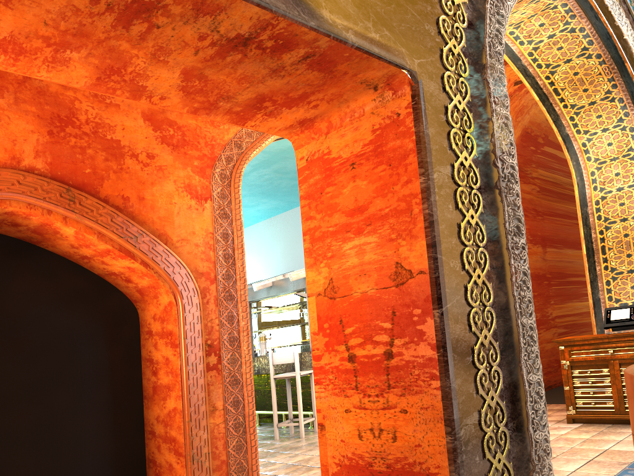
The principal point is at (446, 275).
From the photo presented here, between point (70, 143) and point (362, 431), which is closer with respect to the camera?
point (362, 431)

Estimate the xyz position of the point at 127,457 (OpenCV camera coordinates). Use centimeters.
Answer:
(-301, 174, 506)

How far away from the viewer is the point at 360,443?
3084 millimetres

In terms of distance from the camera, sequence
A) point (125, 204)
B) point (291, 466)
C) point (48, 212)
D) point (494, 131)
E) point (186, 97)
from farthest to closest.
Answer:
point (291, 466) > point (125, 204) > point (48, 212) > point (494, 131) > point (186, 97)

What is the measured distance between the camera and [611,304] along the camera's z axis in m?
6.62

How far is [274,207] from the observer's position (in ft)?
38.1

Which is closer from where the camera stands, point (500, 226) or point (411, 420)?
point (411, 420)

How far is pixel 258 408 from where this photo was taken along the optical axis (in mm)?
10017

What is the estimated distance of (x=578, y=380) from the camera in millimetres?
6471

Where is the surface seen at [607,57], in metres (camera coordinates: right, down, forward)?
(1.74, -2.37, 5.75)

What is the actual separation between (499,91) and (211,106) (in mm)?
1685

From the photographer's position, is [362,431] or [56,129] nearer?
[362,431]

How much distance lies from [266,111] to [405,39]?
0.91 m

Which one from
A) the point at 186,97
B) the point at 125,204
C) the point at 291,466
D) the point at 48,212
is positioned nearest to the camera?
the point at 186,97

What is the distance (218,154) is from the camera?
5350 mm

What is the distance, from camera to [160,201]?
4842 millimetres

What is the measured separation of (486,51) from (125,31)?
76.2 inches

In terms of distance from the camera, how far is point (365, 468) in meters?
3.05

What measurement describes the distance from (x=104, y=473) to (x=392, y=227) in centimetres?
403

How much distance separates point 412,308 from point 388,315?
19 centimetres

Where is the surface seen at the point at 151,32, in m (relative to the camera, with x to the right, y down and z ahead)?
(-1.24, -1.02, 2.21)

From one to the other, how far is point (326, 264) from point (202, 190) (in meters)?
2.60

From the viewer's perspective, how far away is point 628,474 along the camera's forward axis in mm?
4255
